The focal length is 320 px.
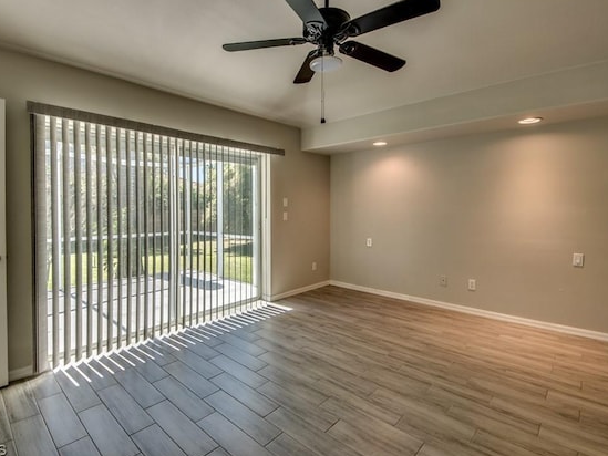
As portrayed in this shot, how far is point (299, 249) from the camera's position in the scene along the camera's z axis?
5.05 metres

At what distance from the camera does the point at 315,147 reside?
191 inches

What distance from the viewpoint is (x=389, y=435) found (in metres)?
1.96

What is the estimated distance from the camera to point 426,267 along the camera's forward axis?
15.1 ft

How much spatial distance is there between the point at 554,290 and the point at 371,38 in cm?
338

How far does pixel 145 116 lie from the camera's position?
10.2 ft

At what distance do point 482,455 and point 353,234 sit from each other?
3672 mm

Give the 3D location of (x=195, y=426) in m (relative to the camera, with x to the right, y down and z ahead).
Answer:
(-0.69, 1.25, 1.97)

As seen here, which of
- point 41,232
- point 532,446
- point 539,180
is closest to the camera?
point 532,446

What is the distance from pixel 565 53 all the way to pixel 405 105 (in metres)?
1.50

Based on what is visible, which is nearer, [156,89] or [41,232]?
[41,232]

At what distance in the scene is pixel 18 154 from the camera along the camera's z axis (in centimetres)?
237

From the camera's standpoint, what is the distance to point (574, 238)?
3610mm

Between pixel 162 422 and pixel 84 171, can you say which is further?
pixel 84 171

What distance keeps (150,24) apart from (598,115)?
421cm

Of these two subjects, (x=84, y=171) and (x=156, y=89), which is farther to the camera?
(x=156, y=89)

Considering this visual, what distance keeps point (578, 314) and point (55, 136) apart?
17.7 ft

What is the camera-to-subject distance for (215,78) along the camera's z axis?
302 cm

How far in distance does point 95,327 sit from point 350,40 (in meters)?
3.22

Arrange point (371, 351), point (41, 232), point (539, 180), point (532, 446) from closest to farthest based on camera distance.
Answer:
point (532, 446)
point (41, 232)
point (371, 351)
point (539, 180)

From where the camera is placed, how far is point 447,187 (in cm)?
438

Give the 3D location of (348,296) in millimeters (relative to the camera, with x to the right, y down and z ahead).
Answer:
(668, 1051, 4961)

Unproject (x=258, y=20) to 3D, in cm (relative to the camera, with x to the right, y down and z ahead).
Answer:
(-31, -141, 214)
